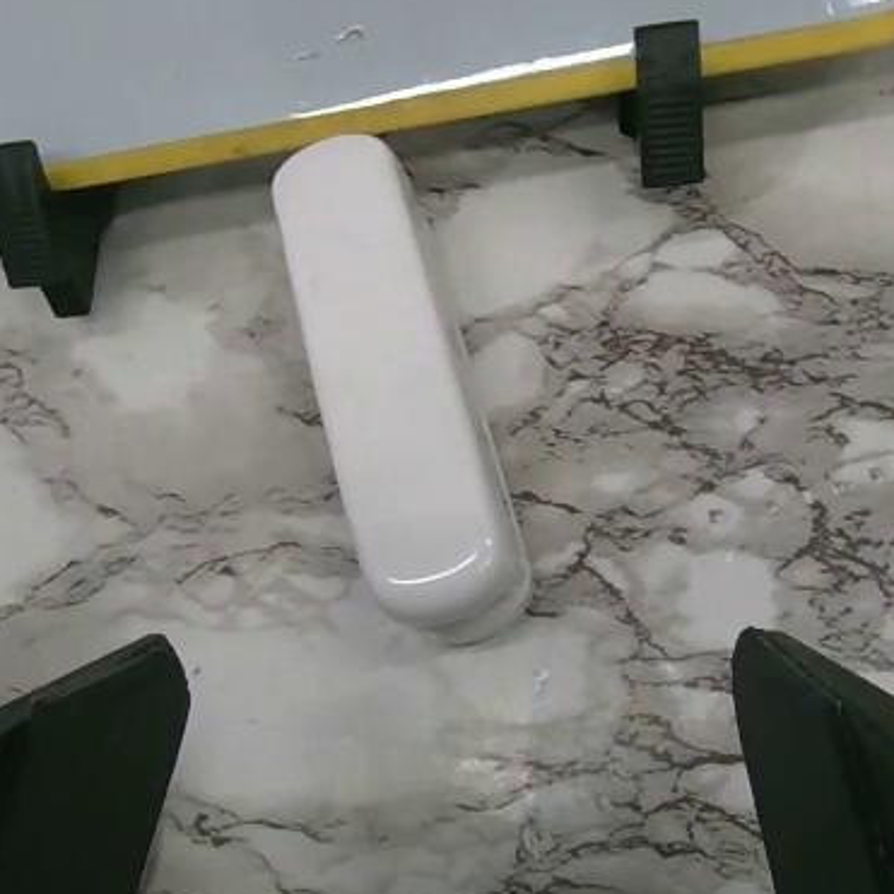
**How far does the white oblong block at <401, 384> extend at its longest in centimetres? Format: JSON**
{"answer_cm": 10.7}

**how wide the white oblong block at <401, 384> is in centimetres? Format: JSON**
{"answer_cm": 2.9}

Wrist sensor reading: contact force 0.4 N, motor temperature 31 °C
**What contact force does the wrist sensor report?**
0.4 N

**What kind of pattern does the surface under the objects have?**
It has a marble-like pattern with dark, branching veins on a pale background.

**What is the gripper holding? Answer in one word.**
Nothing

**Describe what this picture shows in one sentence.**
A long white object with rounded ends lies on a marble-patterned surface between two dark gripper fingers, near a pale panel with a yellow edge and black clips.

